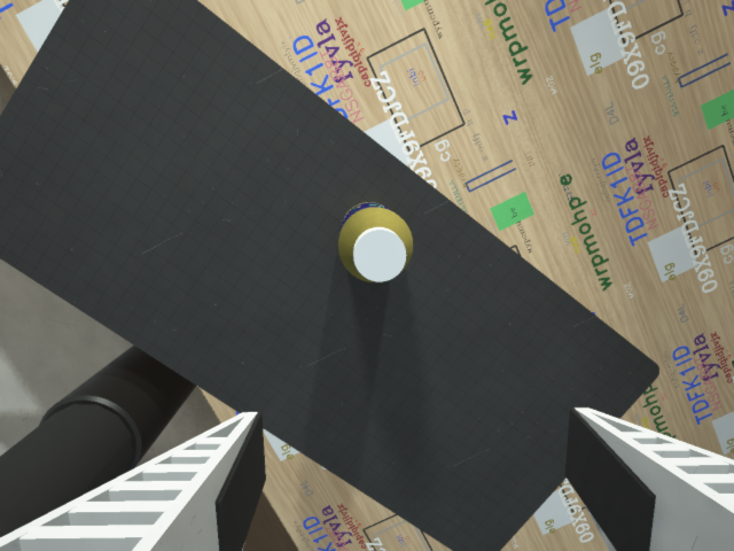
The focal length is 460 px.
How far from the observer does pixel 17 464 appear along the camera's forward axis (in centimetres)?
31.0

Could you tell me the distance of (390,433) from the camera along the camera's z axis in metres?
0.435

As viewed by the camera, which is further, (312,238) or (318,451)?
(318,451)

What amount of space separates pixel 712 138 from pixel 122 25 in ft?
1.619

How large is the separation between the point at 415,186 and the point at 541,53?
147mm

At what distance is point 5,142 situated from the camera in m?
0.372

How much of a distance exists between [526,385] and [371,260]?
25.1 cm

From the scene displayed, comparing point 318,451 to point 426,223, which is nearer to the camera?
point 426,223

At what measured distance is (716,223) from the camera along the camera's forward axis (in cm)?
40.7

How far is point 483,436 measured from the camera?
44.0 cm

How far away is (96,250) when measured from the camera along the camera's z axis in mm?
391

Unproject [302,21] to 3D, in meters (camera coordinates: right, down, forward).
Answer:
(-0.051, -0.200, 0.363)

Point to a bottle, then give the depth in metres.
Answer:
[375,243], 0.259 metres

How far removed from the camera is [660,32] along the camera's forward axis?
37.4 cm

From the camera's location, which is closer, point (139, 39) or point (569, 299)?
point (139, 39)

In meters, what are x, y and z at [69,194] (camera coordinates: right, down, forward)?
(-0.247, -0.067, 0.381)

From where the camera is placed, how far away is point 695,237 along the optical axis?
40.9cm

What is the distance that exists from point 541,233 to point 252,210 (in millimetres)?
251
